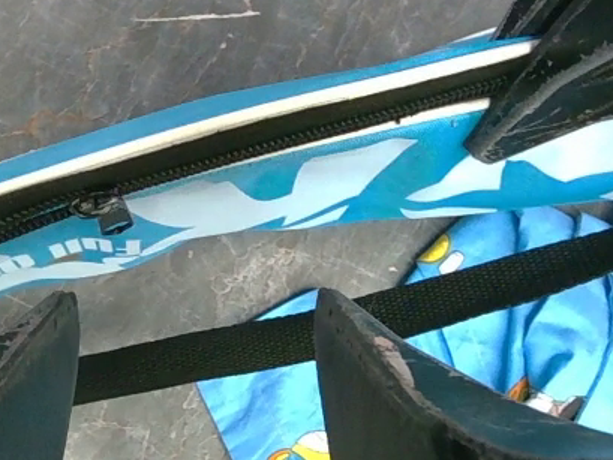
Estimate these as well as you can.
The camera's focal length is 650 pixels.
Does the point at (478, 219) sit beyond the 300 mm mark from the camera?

Yes.

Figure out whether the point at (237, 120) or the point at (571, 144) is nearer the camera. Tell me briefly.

the point at (237, 120)

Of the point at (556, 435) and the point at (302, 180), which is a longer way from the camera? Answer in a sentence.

It's the point at (302, 180).

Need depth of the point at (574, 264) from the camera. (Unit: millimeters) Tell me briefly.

Roughly 215 mm from the viewpoint.

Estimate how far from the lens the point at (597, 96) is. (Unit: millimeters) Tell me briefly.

Around 163 mm.

